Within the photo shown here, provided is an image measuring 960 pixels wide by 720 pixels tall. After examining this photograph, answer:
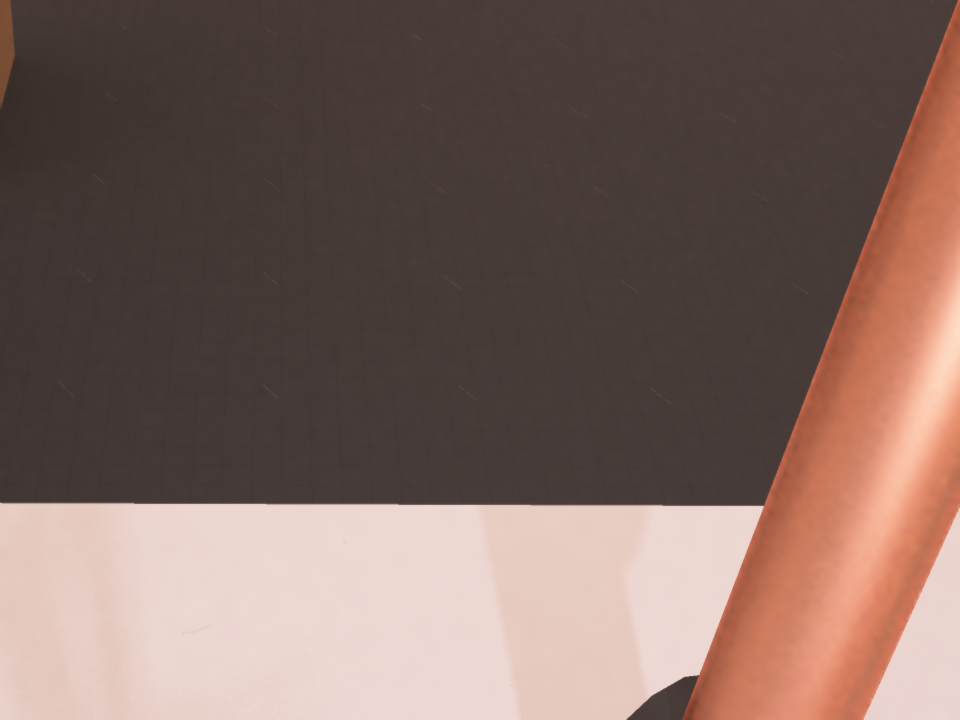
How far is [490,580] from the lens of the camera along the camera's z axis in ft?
2.505

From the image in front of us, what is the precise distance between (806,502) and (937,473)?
3.3cm

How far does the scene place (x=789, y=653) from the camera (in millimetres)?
441

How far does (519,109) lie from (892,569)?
2.263 meters

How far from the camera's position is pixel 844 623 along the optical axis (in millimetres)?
433

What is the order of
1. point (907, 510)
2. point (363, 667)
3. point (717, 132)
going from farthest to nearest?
point (717, 132)
point (363, 667)
point (907, 510)

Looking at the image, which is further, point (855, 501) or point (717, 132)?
point (717, 132)

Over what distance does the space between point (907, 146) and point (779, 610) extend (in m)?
0.123

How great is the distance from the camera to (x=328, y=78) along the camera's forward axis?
2.671 meters

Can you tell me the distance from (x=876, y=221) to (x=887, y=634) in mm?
108

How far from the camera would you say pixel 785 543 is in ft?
1.423

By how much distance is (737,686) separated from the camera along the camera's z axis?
454 millimetres

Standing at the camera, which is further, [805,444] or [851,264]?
[851,264]

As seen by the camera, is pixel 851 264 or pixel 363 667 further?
pixel 851 264

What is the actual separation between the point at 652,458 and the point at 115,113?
3.346 ft

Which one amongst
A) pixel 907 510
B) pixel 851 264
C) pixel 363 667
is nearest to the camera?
pixel 907 510

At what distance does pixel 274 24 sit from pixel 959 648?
222.1cm

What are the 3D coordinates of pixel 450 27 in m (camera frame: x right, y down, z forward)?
(-0.049, -0.549, 2.851)

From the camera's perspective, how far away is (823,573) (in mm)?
428

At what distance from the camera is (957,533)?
0.817 meters

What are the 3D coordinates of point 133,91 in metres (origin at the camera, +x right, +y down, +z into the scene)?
(-0.518, -0.402, 2.582)

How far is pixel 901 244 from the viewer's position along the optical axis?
0.393 m

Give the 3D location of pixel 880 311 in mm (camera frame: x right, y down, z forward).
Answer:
(93, -11, 400)
